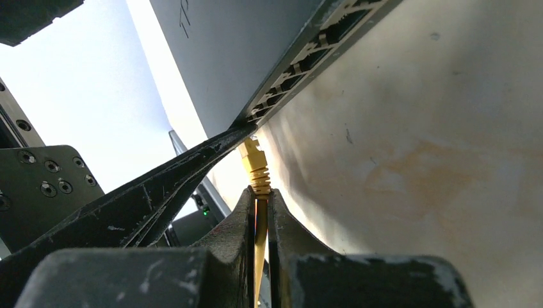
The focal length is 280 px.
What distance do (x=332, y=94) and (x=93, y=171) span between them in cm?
66.0

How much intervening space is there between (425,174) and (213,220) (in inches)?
14.37

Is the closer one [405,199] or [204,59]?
[405,199]

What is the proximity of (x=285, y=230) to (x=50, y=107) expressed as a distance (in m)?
0.616

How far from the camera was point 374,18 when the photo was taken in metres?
0.065

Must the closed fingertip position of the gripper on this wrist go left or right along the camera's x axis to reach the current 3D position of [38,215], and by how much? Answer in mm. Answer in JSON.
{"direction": "left", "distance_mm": 77}

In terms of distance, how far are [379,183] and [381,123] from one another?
0.068ft

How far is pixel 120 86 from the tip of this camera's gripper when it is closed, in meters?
0.544

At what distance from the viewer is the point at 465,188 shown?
62 mm

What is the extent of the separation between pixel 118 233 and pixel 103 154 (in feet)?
2.007

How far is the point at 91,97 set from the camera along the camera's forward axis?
21.58 inches

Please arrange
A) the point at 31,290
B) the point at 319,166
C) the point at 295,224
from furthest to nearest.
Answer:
the point at 319,166 → the point at 295,224 → the point at 31,290

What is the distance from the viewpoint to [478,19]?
0.158 feet

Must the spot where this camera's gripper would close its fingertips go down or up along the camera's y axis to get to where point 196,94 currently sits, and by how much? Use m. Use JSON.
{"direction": "up", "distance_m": 0.051}

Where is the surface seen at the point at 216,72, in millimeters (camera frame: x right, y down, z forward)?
(-21, -32, 105)

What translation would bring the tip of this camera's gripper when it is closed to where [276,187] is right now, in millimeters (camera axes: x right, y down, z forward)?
(7, -2, 19)

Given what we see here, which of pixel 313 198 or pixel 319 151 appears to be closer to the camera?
pixel 319 151

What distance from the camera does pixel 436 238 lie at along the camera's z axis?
0.075 metres

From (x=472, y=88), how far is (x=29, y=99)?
663 millimetres

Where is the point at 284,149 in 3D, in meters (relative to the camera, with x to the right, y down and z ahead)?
(0.006, -0.003, 0.138)

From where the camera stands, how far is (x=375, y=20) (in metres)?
0.066

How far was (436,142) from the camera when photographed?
6.4 centimetres

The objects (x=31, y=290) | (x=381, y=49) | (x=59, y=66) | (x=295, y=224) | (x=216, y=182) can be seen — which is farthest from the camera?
(x=59, y=66)

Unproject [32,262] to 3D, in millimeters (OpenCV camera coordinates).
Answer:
(-57, 26, 66)

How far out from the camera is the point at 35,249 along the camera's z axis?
6.7cm

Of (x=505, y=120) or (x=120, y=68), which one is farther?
(x=120, y=68)

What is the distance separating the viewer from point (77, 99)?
53.7 centimetres
